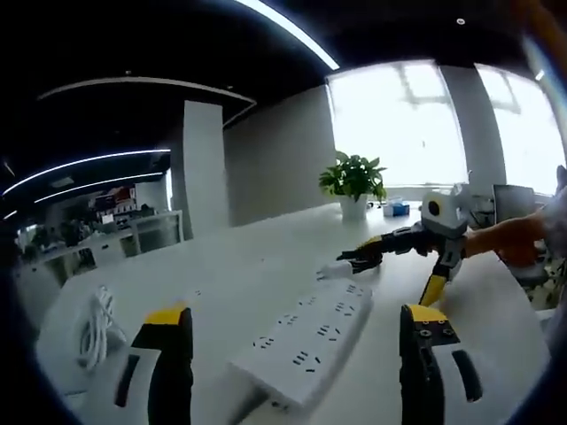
[request] Between the surface at x=312, y=261 and the surface at x=376, y=309, which is nearer the lens?
[reply] surface at x=376, y=309
[request] For this image, determine the depth of the surface at x=437, y=304. Report lengths in centimetres. Roughly is fine.
[reply] 20
[request] Between the surface at x=217, y=308 and the surface at x=256, y=128, which is further from where the shot was taken?
[reply] surface at x=256, y=128
[request] Range to the surface at x=441, y=243? Report lengths in centimetres. Roughly is fine.
[reply] 22
[request] What depth does the camera see the surface at x=376, y=97 at? Report lengths in centimetres. Roughly is fine.
[reply] 180
[request] How far is the surface at x=312, y=261 to the surface at x=256, y=128? Report lengths in centimetres. Roughly is fine.
[reply] 295
